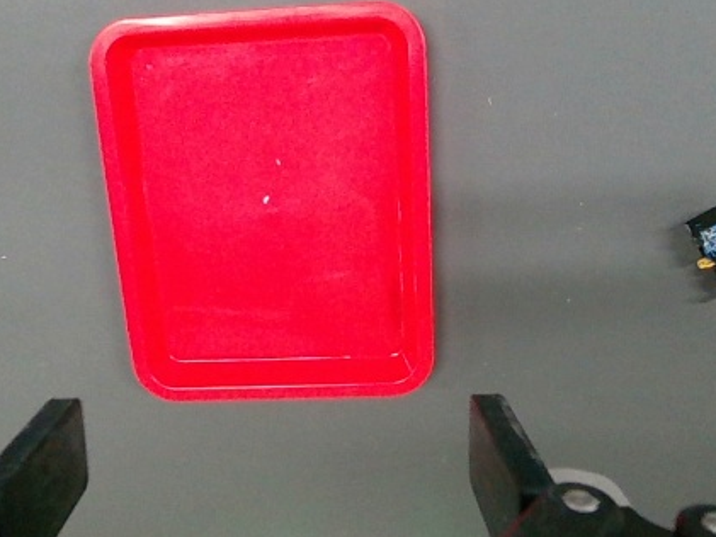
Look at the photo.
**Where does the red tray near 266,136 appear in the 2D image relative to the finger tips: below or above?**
Above

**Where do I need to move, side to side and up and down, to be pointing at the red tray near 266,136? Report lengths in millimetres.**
Left 37 mm; up 73 mm

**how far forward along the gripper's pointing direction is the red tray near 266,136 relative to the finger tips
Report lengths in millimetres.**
397 mm

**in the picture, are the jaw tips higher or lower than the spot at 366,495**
Higher

